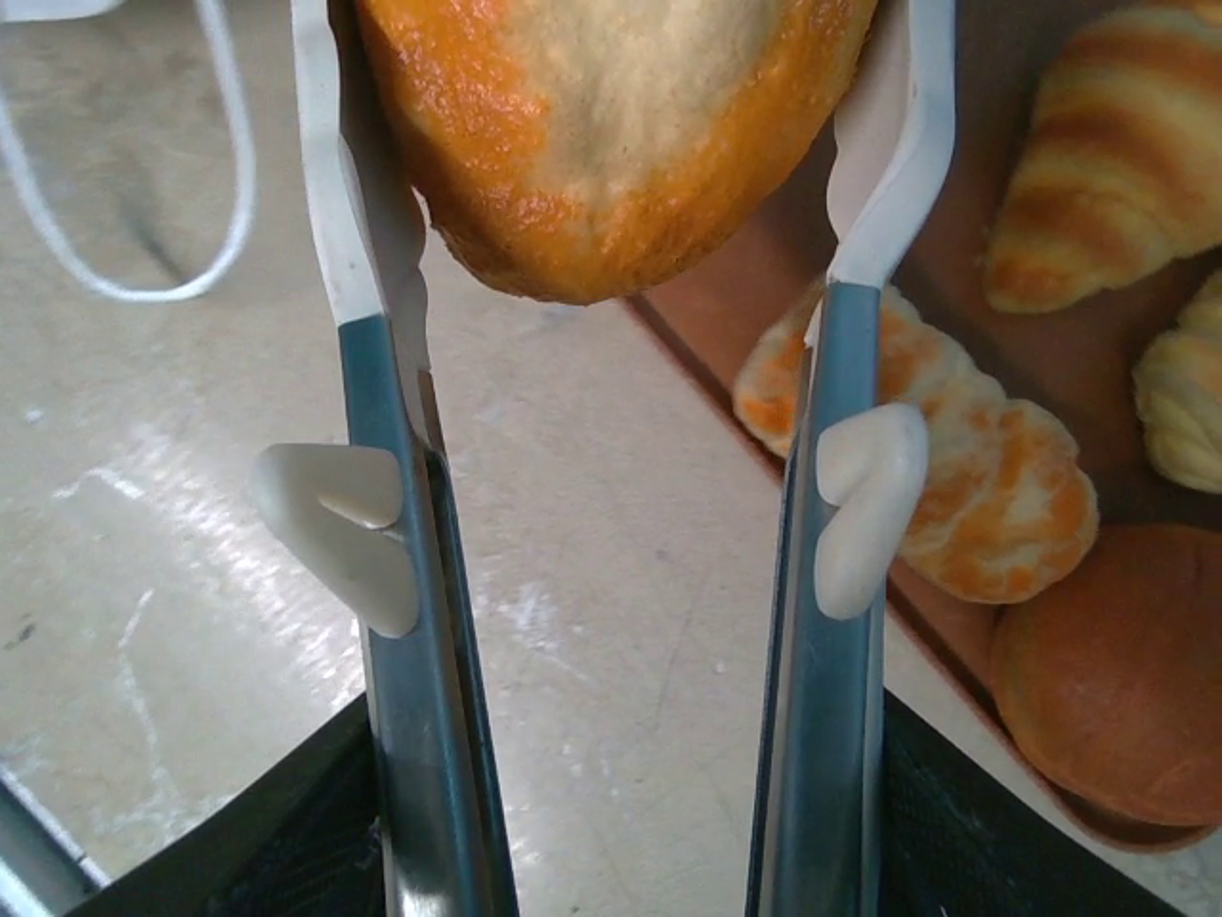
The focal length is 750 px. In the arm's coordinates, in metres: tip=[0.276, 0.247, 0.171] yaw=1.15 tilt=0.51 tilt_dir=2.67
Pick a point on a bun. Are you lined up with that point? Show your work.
Bun: at (611, 115)
Going straight down, the gripper lands at: (613, 561)
Offset right in the image: about -0.001 m
Offset up in the image: about 0.077 m
Image right, in the arm's axes = (cos(yaw), sin(yaw)) = (cos(1.15), sin(1.15)) = (0.408, 0.913)
Image up, in the arm's axes = (-sin(yaw), cos(yaw)) = (-0.913, 0.408)
Move = offset right * image right + offset up * image up = -0.001 * (0.408, 0.913) + 0.077 * (-0.913, 0.408) = (-0.071, 0.031) m
New position = tip + move = (0.276, 0.247) + (-0.071, 0.031) = (0.205, 0.278) m
Distance to move = sqrt((-0.071)^2 + 0.031^2) = 0.077 m
Lined up (within 0.02 m)? 0.077 >= 0.02, so no
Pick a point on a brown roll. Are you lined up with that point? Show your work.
Brown roll: at (1127, 660)
Going straight down, the gripper lands at: (613, 561)
Offset right in the image: about 0.144 m
Offset up in the image: about -0.024 m
Image right, in the arm's axes = (cos(yaw), sin(yaw)) = (cos(1.15), sin(1.15)) = (0.408, 0.913)
Image up, in the arm's axes = (-sin(yaw), cos(yaw)) = (-0.913, 0.408)
Move = offset right * image right + offset up * image up = 0.144 * (0.408, 0.913) + (-0.024) * (-0.913, 0.408) = (0.081, 0.122) m
New position = tip + move = (0.276, 0.247) + (0.081, 0.122) = (0.357, 0.369) m
Distance to move = sqrt(0.081^2 + 0.122^2) = 0.146 m
Lined up (within 0.02 m)? 0.146 >= 0.02, so no
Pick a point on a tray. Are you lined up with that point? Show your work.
Tray: at (1041, 344)
Going straight down, the gripper lands at: (613, 561)
Offset right in the image: about 0.146 m
Offset up in the image: about 0.072 m
Image right, in the arm's axes = (cos(yaw), sin(yaw)) = (cos(1.15), sin(1.15)) = (0.408, 0.913)
Image up, in the arm's axes = (-sin(yaw), cos(yaw)) = (-0.913, 0.408)
Move = offset right * image right + offset up * image up = 0.146 * (0.408, 0.913) + 0.072 * (-0.913, 0.408) = (-0.006, 0.163) m
New position = tip + move = (0.276, 0.247) + (-0.006, 0.163) = (0.270, 0.410) m
Distance to move = sqrt((-0.006)^2 + 0.163^2) = 0.163 m
Lined up (within 0.02 m)? 0.163 >= 0.02, so no
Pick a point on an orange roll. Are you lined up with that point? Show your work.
Orange roll: at (993, 478)
Going straight down, the gripper lands at: (613, 561)
Offset right in the image: about 0.107 m
Offset up in the image: about 0.028 m
Image right, in the arm's axes = (cos(yaw), sin(yaw)) = (cos(1.15), sin(1.15)) = (0.408, 0.913)
Image up, in the arm's axes = (-sin(yaw), cos(yaw)) = (-0.913, 0.408)
Move = offset right * image right + offset up * image up = 0.107 * (0.408, 0.913) + 0.028 * (-0.913, 0.408) = (0.018, 0.109) m
New position = tip + move = (0.276, 0.247) + (0.018, 0.109) = (0.294, 0.356) m
Distance to move = sqrt(0.018^2 + 0.109^2) = 0.110 m
Lined up (within 0.02 m)? 0.110 >= 0.02, so no
